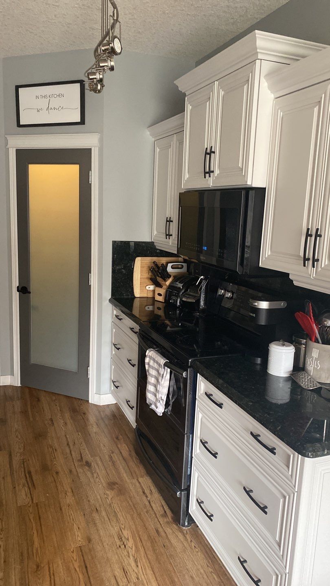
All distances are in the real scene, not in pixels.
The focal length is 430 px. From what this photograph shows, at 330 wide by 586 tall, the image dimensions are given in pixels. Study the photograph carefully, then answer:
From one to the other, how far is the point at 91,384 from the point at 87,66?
101 inches

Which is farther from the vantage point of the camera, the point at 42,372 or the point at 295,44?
the point at 42,372

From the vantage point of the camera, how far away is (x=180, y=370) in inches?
84.6

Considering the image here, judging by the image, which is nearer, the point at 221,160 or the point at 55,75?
the point at 221,160

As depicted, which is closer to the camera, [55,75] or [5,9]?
[5,9]

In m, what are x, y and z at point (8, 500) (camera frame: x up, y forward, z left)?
(-1.19, 2.48, 0.90)

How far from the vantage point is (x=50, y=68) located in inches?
134

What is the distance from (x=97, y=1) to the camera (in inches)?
97.3

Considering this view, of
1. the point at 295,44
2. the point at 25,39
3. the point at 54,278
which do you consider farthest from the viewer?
the point at 54,278

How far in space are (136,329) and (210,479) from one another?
119cm

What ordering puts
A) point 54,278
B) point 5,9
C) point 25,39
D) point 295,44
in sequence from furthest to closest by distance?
point 54,278 → point 25,39 → point 5,9 → point 295,44

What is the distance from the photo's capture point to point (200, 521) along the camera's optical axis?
211 cm

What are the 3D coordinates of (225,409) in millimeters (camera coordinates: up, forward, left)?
(-500, 1844, -260)

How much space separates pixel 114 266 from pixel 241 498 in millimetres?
2220

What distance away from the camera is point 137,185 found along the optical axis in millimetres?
3518

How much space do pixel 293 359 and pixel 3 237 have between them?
2.85 m

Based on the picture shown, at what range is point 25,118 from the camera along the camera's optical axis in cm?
354

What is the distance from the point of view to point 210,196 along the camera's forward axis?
2412 millimetres

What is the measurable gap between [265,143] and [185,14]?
1.20m

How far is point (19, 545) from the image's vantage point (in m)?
2.16

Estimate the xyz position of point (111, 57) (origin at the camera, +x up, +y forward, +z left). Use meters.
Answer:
(0.99, 1.82, 0.23)

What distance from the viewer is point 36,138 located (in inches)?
139

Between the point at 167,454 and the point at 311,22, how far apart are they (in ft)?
7.85
